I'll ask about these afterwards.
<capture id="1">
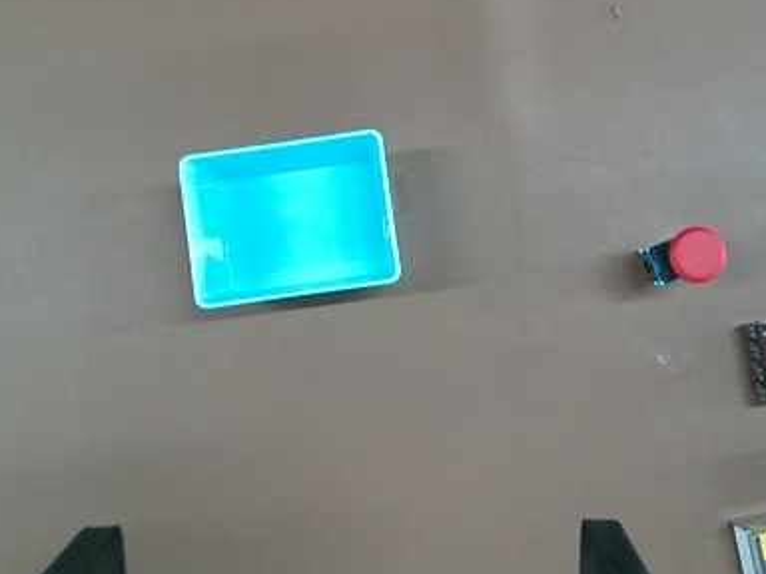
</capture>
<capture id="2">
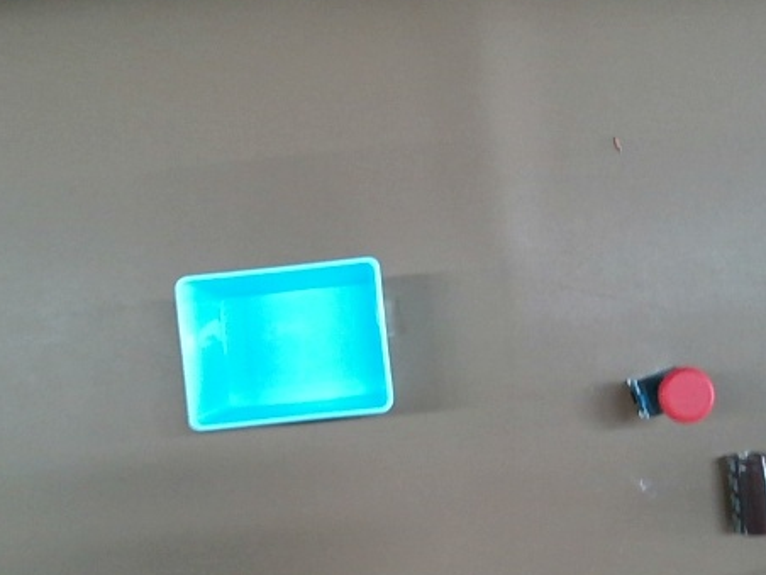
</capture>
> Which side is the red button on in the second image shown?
right
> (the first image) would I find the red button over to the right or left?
right
